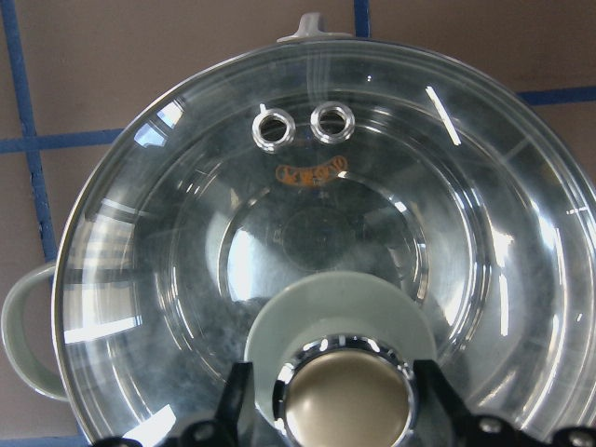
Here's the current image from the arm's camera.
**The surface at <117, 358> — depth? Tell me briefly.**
The distance between the lens and the surface at <117, 358> is 20.4 centimetres.

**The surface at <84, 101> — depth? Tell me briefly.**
The distance between the lens and the surface at <84, 101> is 30.2 centimetres.

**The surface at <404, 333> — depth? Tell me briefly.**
The distance between the lens and the surface at <404, 333> is 15.4 centimetres.

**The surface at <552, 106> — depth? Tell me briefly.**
The distance between the lens and the surface at <552, 106> is 29.8 centimetres.

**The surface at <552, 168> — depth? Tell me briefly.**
The distance between the lens and the surface at <552, 168> is 17.4 centimetres.

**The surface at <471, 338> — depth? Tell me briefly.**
The distance between the lens and the surface at <471, 338> is 23.3 centimetres.

